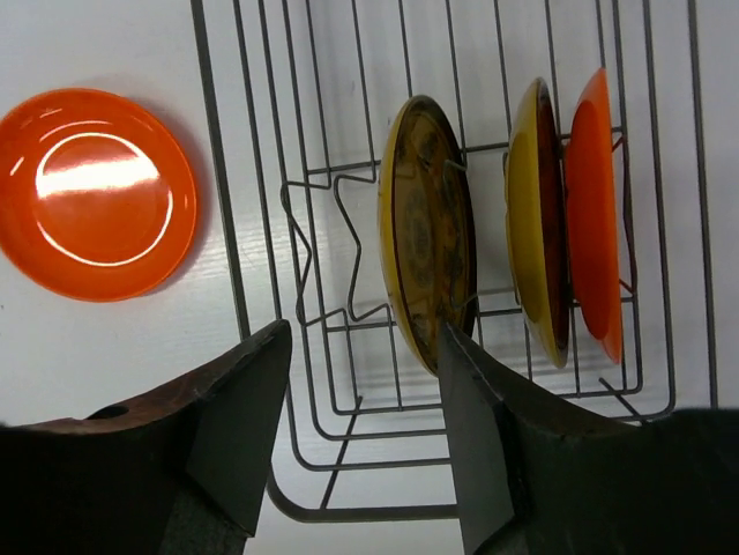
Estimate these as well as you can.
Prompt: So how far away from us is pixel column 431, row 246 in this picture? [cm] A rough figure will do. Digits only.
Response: 25

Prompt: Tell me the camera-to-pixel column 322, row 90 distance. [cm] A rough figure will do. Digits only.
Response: 32

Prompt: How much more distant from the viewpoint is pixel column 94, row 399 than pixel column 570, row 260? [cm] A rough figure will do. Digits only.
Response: 14

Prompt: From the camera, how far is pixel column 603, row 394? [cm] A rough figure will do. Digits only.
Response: 32

